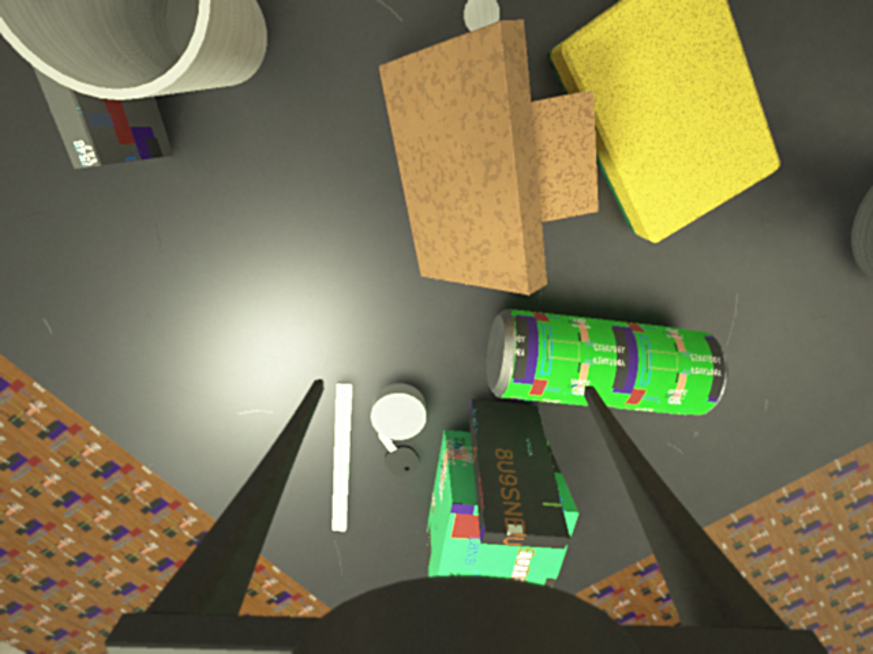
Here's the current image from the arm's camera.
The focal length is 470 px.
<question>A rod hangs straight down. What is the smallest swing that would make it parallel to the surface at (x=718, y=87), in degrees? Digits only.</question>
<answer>90</answer>
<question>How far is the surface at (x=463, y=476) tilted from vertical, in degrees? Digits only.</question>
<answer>0</answer>
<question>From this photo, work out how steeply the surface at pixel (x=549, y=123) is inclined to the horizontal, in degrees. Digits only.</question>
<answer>0</answer>
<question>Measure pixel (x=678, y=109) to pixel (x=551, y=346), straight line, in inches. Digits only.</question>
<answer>5</answer>
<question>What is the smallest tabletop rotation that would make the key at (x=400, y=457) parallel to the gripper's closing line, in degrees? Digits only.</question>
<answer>61</answer>
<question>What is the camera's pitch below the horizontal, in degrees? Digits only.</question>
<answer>66</answer>
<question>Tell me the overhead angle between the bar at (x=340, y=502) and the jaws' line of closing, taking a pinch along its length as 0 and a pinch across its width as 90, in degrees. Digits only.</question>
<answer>85</answer>
